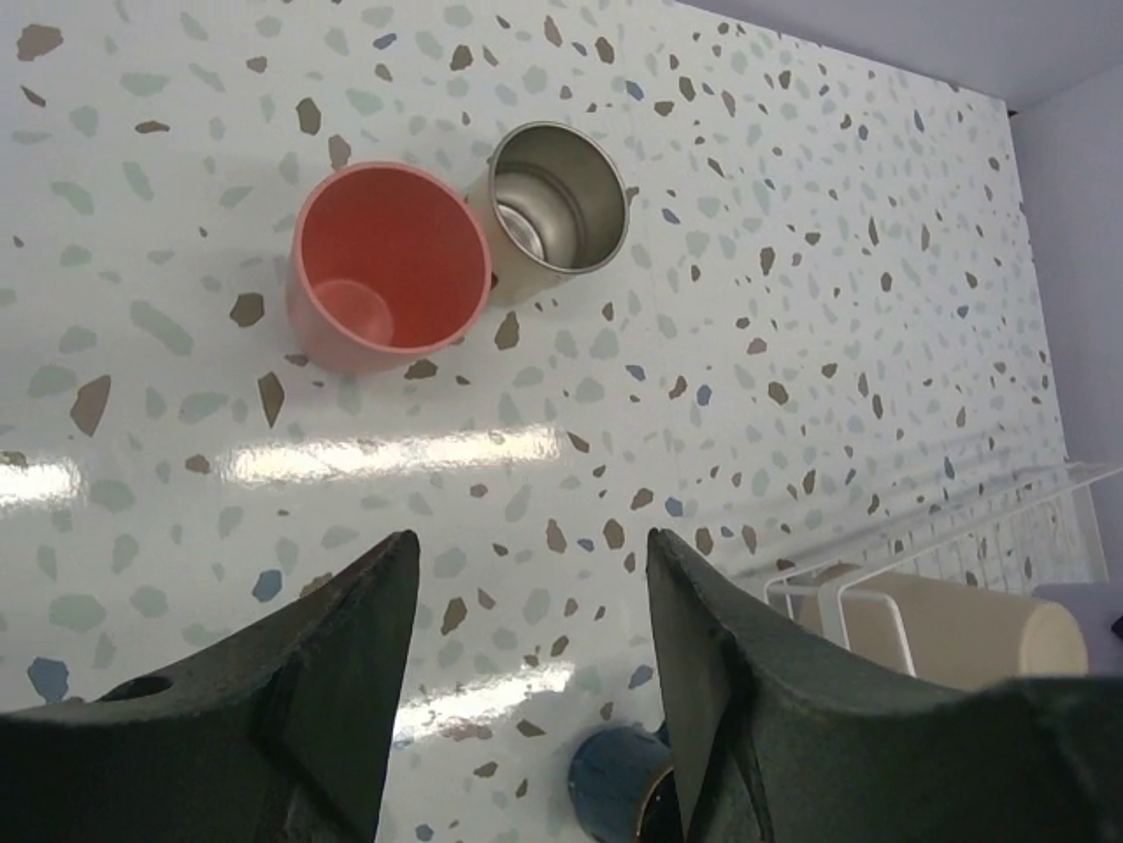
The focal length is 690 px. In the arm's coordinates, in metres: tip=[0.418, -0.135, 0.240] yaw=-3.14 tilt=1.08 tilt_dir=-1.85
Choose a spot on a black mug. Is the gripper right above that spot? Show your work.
Black mug: pixel (622, 771)
Spot straight below the gripper: (343, 542)
Offset right in the picture ≈ 0.137 m
Offset up in the picture ≈ -0.116 m
Picture right, in the arm's axes = (cos(yaw), sin(yaw)) = (cos(-3.14), sin(-3.14)) = (-1.000, -0.002)
Picture up, in the arm's axes = (-sin(yaw), cos(yaw)) = (0.002, -1.000)
Move = offset right × picture right + offset up × picture up = 0.137 × (-1.000, -0.002) + (-0.116) × (0.002, -1.000) = (-0.137, 0.116) m
New position = tip + move = (0.418, -0.135) + (-0.137, 0.116) = (0.281, -0.019) m
Distance to move = √((-0.137)² + 0.116²) = 0.180 m
Lined up (within 0.02 m)? 0.180 ≥ 0.02, so no
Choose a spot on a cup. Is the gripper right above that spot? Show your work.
Cup: pixel (392, 262)
Spot straight below the gripper: (343, 542)
Offset right in the picture ≈ 0.008 m
Offset up in the picture ≈ 0.135 m
Picture right, in the arm's axes = (cos(yaw), sin(yaw)) = (cos(-3.14), sin(-3.14)) = (-1.000, -0.002)
Picture up, in the arm's axes = (-sin(yaw), cos(yaw)) = (0.002, -1.000)
Move = offset right × picture right + offset up × picture up = 0.008 × (-1.000, -0.002) + 0.135 × (0.002, -1.000) = (-0.008, -0.135) m
New position = tip + move = (0.418, -0.135) + (-0.008, -0.135) = (0.410, -0.270) m
Distance to move = √((-0.008)² + (-0.135)²) = 0.135 m
Lined up (within 0.02 m)? 0.135 ≥ 0.02, so no
